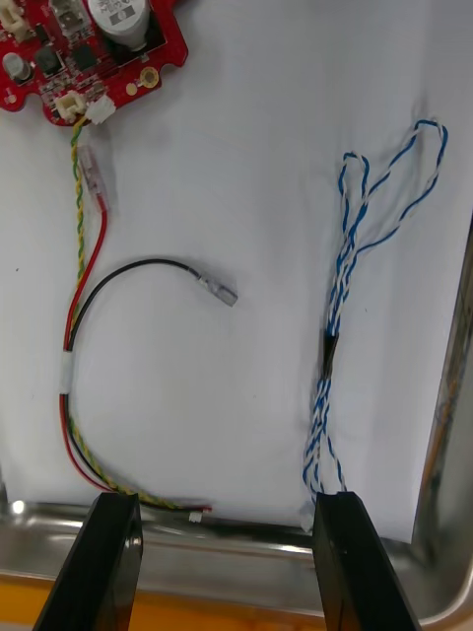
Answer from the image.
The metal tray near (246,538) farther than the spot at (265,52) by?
Approximately 2.9 inches
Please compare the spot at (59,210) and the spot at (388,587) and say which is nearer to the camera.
The spot at (388,587)
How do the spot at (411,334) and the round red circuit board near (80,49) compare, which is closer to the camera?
The round red circuit board near (80,49)
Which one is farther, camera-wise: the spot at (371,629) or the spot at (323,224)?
The spot at (323,224)
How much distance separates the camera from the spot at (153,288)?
Approximately 6.2 inches
